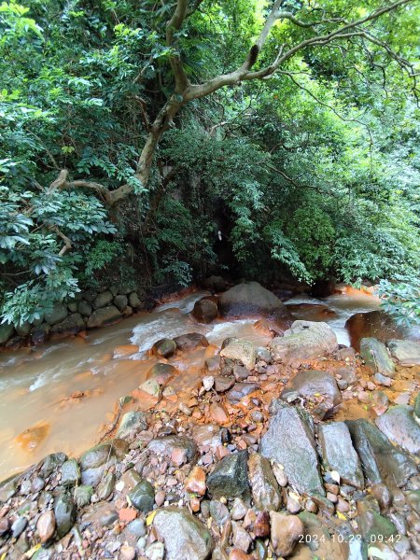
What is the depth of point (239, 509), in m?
1.983
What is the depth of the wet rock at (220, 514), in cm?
200.0
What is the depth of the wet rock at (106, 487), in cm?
222.7
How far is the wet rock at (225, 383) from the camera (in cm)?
338.5
